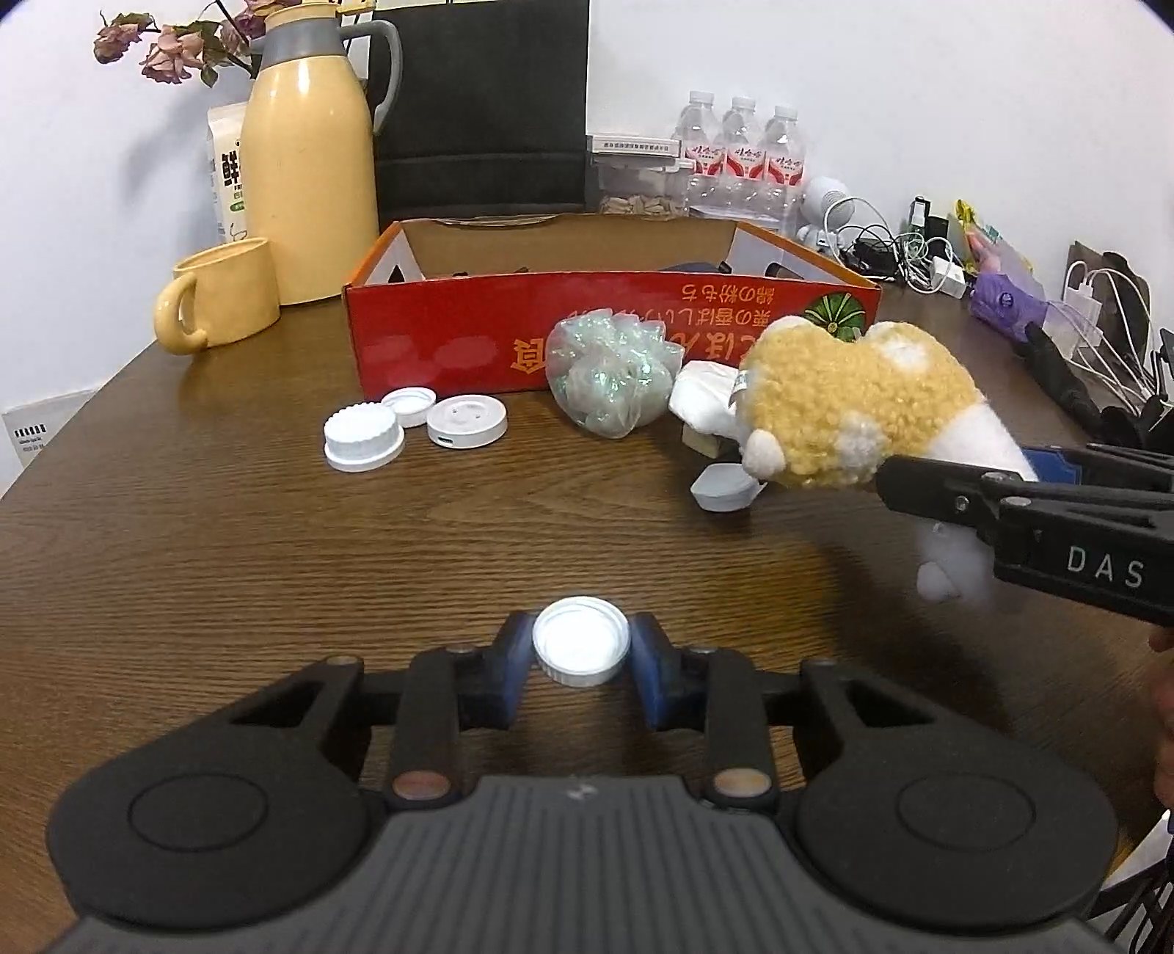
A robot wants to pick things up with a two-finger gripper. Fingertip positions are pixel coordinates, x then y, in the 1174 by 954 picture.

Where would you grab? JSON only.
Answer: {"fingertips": [[303, 462], [429, 432]]}

